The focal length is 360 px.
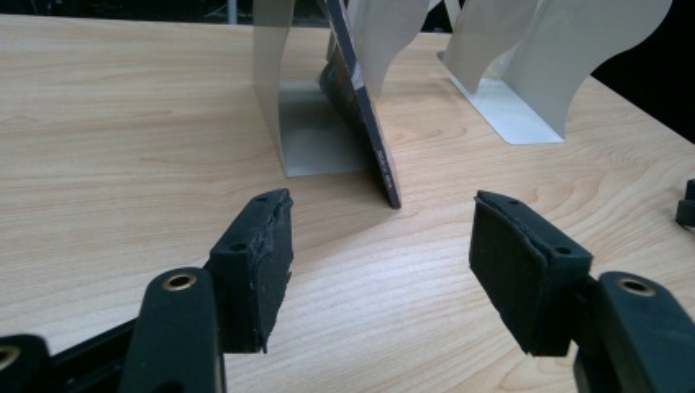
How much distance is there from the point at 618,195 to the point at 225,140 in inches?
15.06

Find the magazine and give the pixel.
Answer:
[366, 115]

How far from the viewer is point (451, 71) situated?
1.404 ft

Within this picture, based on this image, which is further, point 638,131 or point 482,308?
point 638,131

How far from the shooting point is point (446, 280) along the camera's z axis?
0.24 meters

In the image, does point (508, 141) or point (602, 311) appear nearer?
point (602, 311)

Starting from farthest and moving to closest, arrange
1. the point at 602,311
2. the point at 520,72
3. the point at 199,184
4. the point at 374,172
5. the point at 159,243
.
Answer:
1. the point at 520,72
2. the point at 374,172
3. the point at 199,184
4. the point at 159,243
5. the point at 602,311

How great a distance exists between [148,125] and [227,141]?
64mm

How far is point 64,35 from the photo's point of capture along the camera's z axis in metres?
0.35

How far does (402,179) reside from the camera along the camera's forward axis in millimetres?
303

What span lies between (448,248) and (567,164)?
21.0 centimetres

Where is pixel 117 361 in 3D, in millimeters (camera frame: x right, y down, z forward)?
(-40, 29, 61)

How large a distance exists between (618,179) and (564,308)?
39.5cm

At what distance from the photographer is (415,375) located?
7.64 inches

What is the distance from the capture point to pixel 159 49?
364 mm

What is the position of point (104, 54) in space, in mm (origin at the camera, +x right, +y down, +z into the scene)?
(-233, -136, 338)

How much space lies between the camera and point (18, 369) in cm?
5.0

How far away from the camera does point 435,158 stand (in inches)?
13.15
